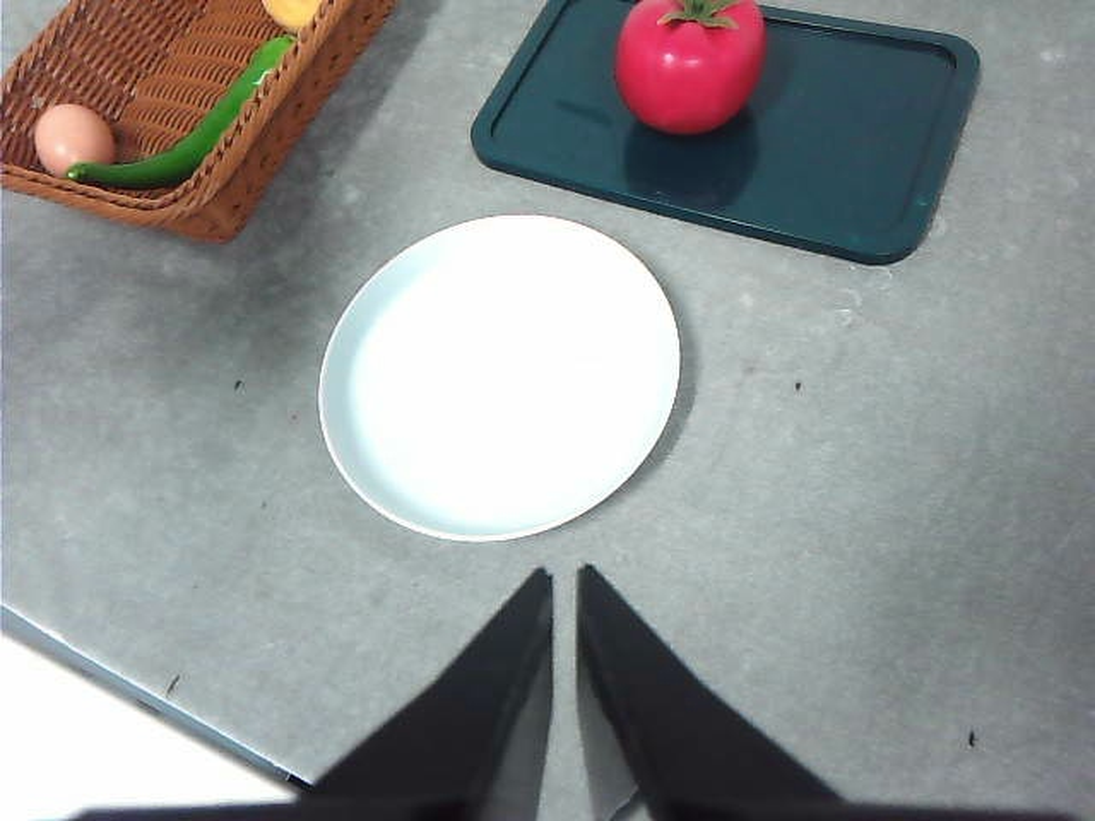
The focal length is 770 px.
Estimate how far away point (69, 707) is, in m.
0.369
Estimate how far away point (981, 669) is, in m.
0.315
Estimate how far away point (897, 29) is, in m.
0.456
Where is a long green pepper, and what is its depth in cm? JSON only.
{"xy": [190, 144], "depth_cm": 46.8}
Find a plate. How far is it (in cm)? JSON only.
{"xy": [500, 377], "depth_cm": 40.4}
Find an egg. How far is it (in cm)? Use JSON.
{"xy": [72, 141], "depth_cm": 46.8}
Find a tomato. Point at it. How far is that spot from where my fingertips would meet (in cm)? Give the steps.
Where the fingertips would meet: at (567, 593), depth ≈ 12.3 cm
Tomato: at (690, 62), depth ≈ 39.3 cm
Ahead = object depth − fingertip depth = 39.3 − 12.3 = 27.0 cm
Right of the fingertips ≈ 6.5 cm
Down from the fingertips ≈ -20.5 cm
Straight-line distance = √(ahead² + right² + down²) = √(27.0² + 6.5² + (-20.5)²) = 34.5 cm
